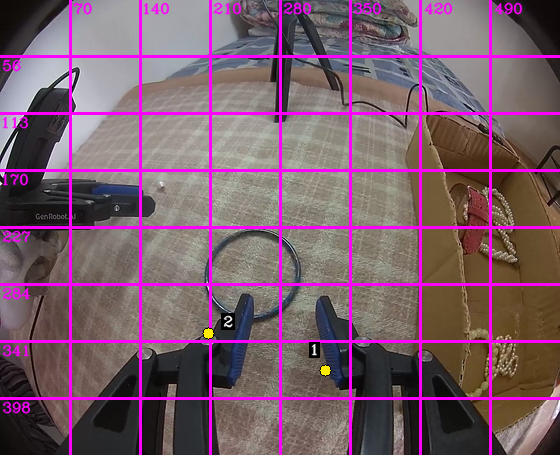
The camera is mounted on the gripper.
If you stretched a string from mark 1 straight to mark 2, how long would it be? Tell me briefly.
~8.4 cm
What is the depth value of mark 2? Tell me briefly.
Roughly 13.8 cm from the viewpoint.
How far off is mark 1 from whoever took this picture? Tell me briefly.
Maybe 12.1 cm.
